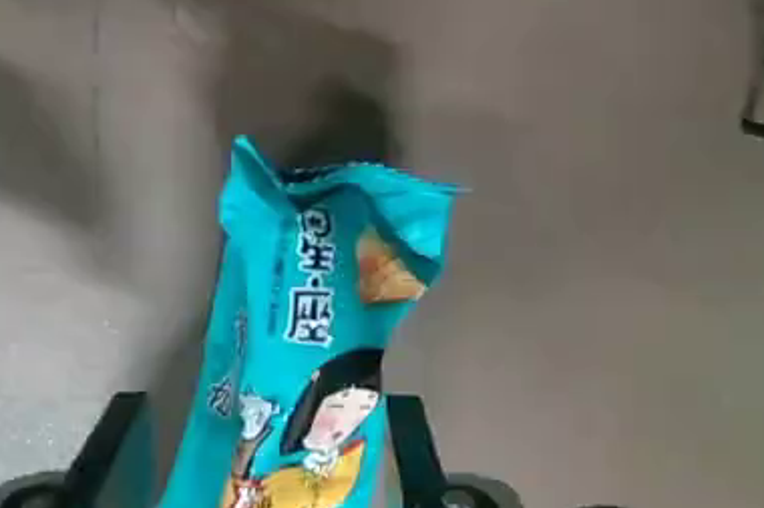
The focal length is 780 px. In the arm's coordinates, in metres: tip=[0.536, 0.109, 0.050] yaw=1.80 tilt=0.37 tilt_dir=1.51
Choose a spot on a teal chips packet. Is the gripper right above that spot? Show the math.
Teal chips packet: pixel (294, 372)
Where the gripper would land: (264, 414)
Offset right in the image ≈ 0.007 m
Offset up in the image ≈ 0.009 m
Image right, in the arm's axes = (cos(yaw), sin(yaw)) = (cos(1.80), sin(1.80)) = (-0.227, 0.974)
Image up, in the arm's axes = (-sin(yaw), cos(yaw)) = (-0.974, -0.227)
Move = offset right × image right + offset up × image up = 0.007 × (-0.227, 0.974) + 0.009 × (-0.974, -0.227) = (-0.010, 0.005) m
New position = tip + move = (0.536, 0.109) + (-0.010, 0.005) = (0.526, 0.114) m
Distance to move = √((-0.010)² + 0.005²) = 0.011 m
Lined up (within 0.02 m)? 0.011 < 0.02, so yes
